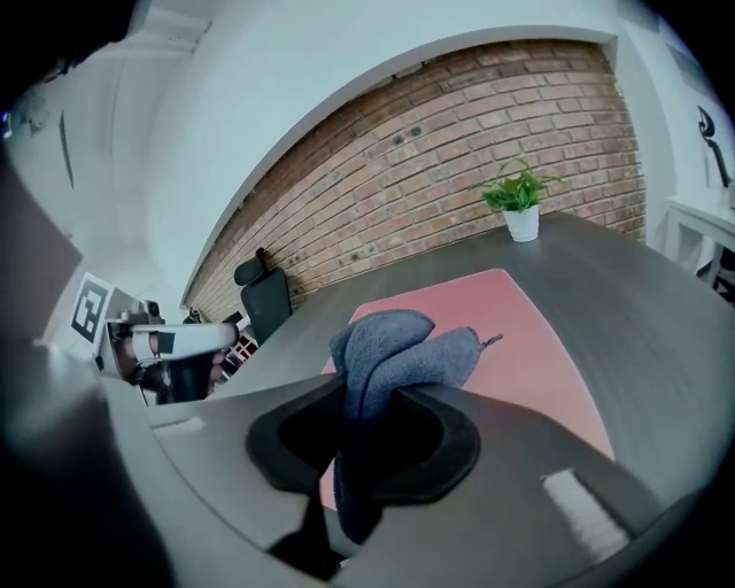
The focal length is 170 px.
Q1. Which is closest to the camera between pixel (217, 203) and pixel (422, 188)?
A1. Pixel (422, 188).

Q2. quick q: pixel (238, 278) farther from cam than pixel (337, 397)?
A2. Yep.

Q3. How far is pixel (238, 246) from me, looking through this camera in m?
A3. Approximately 1.070 m.

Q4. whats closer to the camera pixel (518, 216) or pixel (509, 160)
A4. Pixel (518, 216).

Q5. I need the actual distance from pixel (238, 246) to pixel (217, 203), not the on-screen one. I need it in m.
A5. Approximately 0.375 m.

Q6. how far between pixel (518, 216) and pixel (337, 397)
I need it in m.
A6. Approximately 0.560 m.

